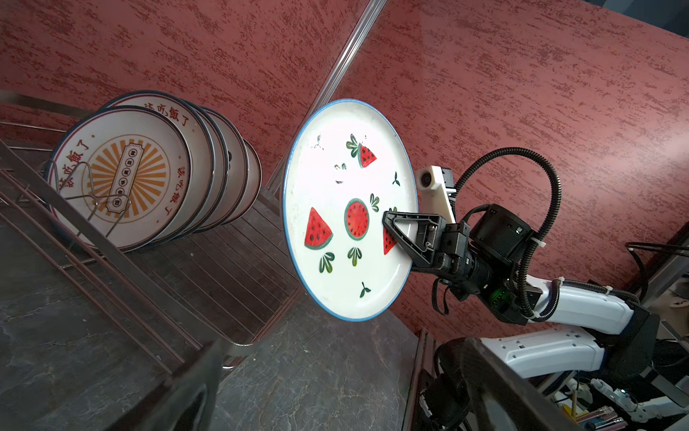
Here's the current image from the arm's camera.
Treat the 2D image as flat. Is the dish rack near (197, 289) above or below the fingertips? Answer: above
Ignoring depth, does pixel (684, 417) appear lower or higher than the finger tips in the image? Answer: lower
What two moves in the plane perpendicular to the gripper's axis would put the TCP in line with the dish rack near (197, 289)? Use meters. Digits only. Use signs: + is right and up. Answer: -0.214, -0.171
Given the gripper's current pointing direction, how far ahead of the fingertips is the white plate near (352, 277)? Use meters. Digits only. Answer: 0.131
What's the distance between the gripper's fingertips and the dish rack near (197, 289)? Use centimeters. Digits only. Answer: 35.2
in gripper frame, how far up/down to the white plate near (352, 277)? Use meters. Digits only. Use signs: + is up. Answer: -0.076
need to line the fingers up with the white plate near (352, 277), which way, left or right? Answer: right
